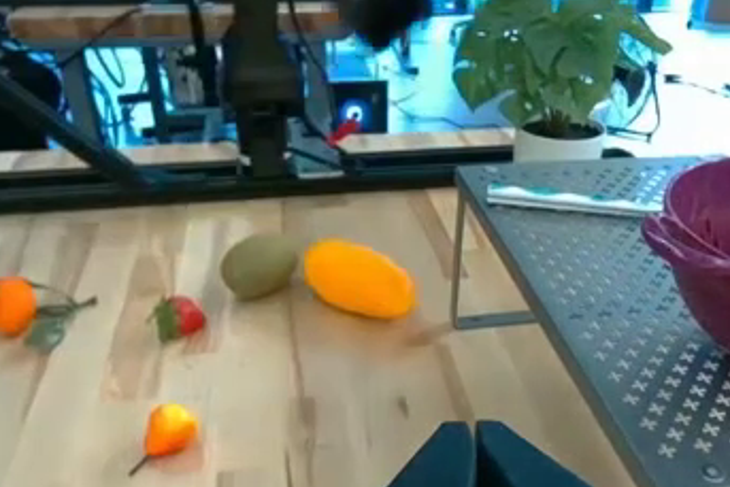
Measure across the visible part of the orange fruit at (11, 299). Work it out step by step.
Physical size: about 4.6 cm
Edge pixels: (11, 277), (11, 334)
Size in the image = 334 - 277 = 57 px
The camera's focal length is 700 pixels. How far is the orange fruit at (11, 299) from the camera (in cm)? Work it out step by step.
Distance from the camera = focal length * physical size / size in the image = 700 * 4.6 / 57 = 56.5 cm
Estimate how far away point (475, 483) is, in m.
0.087
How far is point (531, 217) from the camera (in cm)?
43.5
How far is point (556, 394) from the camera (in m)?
0.509
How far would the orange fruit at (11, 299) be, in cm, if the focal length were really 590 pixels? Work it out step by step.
Distance from the camera = focal length * physical size / size in the image = 590 * 4.6 / 57 = 47.6 cm
